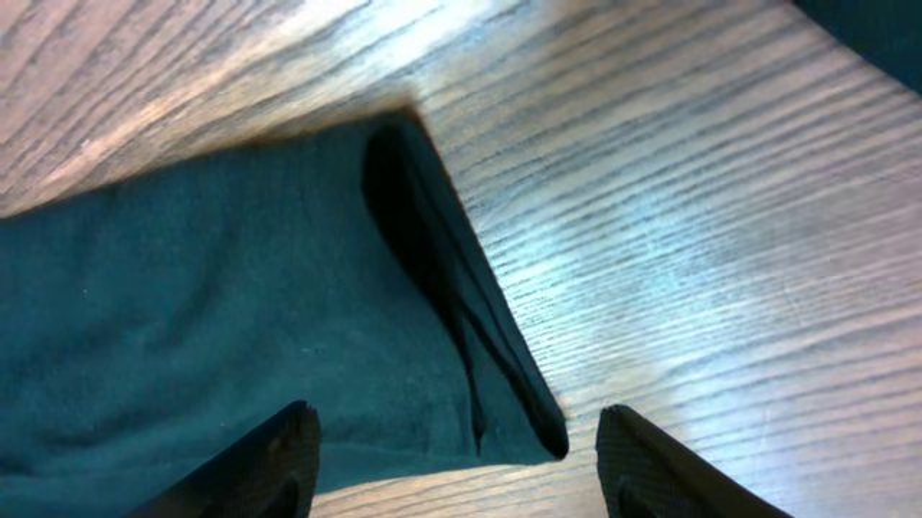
the black fabric at pixel 261,279 approach depth from the fingertips (centimetres): 8.3
the black fabric at pixel 261,279 left or right of hand: left
